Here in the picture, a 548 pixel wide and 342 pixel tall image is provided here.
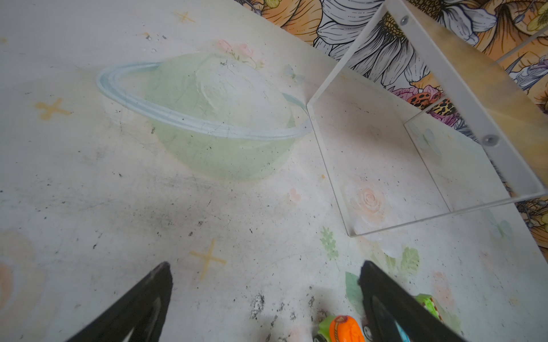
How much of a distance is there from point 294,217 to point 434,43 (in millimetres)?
200

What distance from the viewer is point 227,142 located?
0.231m

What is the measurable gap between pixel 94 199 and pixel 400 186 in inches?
16.51

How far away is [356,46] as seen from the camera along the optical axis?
0.241m

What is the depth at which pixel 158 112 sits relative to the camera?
0.211 metres

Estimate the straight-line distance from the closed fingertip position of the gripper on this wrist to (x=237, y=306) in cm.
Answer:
9.8

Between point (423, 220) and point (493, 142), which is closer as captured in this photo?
point (493, 142)

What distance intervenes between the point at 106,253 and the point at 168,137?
108mm

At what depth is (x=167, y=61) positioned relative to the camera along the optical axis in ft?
0.805

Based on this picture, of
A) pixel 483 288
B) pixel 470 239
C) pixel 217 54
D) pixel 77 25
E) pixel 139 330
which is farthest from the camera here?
pixel 470 239

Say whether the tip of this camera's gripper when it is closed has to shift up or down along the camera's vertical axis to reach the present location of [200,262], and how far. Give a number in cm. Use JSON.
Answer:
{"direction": "down", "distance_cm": 2.8}

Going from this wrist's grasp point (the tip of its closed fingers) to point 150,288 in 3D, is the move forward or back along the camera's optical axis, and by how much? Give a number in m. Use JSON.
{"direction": "back", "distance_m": 0.018}

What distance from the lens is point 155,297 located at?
3.12 inches

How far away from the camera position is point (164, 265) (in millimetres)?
88

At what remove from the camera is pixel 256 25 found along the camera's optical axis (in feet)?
1.220

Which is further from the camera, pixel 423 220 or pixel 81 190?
pixel 423 220

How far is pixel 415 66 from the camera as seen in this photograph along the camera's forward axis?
47.3 cm

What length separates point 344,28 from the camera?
0.421 metres

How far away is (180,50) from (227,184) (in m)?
0.190

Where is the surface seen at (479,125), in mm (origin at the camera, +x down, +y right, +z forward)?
(-26, 152, 137)

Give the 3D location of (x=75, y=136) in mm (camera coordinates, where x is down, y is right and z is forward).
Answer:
(-23, -168, 168)

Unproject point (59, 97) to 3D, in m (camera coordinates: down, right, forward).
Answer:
(-0.058, -0.191, 0.176)

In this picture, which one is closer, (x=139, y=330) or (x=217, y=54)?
(x=139, y=330)

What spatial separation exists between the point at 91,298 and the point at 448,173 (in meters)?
0.625

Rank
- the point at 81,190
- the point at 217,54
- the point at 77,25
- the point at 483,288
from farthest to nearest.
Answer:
the point at 483,288
the point at 217,54
the point at 77,25
the point at 81,190

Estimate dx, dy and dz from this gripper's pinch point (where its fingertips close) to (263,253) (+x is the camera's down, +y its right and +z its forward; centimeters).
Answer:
(3.3, -0.3, 9.8)

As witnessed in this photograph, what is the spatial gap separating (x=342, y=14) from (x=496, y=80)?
29.2 cm
